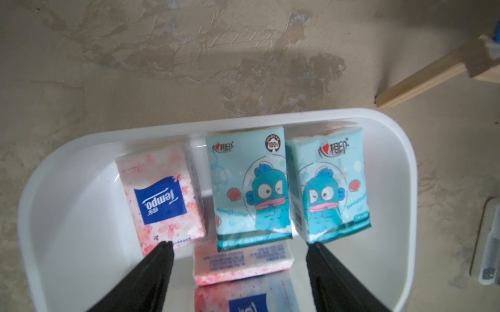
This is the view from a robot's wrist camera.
[request] Suppose a hand presses on the camera-view left side of the pink packet at (157, 174) and shoves it sideways; will the pink packet at (157, 174) go away from the gripper or toward the gripper?
[reply] toward the gripper
[request] Seen by the camera, which item is not farther left, the pink packet at (157, 174) or the light blue packet at (325, 160)?
[reply] the light blue packet
